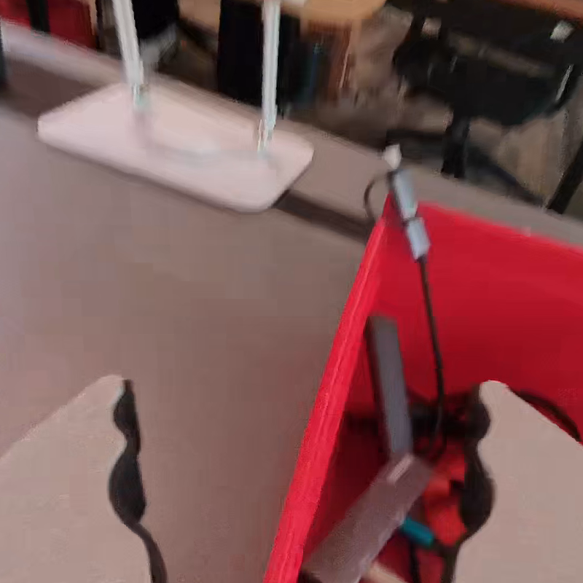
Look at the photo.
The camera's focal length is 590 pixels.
3D dist the spot at pixel (401, 123) to the white stand at (178, 149)	246.6 cm
the white stand at (178, 149) depth value	58.3 cm
the spot at pixel (201, 464) distance from the spot at pixel (522, 98)	186.8 cm
the spot at pixel (201, 464) compared to the spot at pixel (581, 312), nearer	the spot at pixel (201, 464)
camera-to-spot at pixel (401, 123) distance	289.8 cm
lens-to-spot at pixel (266, 107) distance	58.2 cm
the spot at pixel (522, 98) range from camera	189.6 cm
